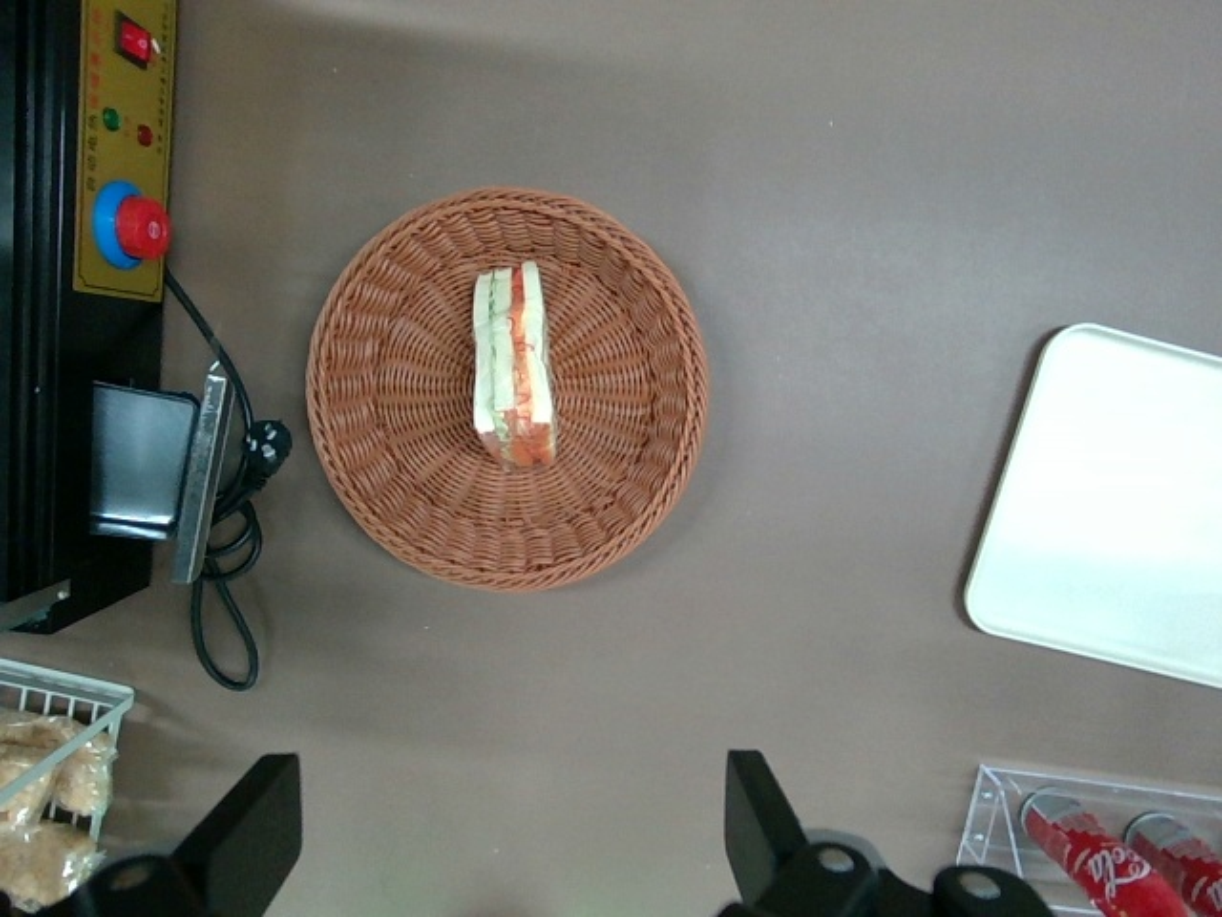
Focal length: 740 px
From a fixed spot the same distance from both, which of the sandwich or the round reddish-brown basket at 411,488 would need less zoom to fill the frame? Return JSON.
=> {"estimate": "the round reddish-brown basket"}
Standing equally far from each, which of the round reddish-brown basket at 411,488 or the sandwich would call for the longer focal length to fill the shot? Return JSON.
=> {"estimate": "the sandwich"}
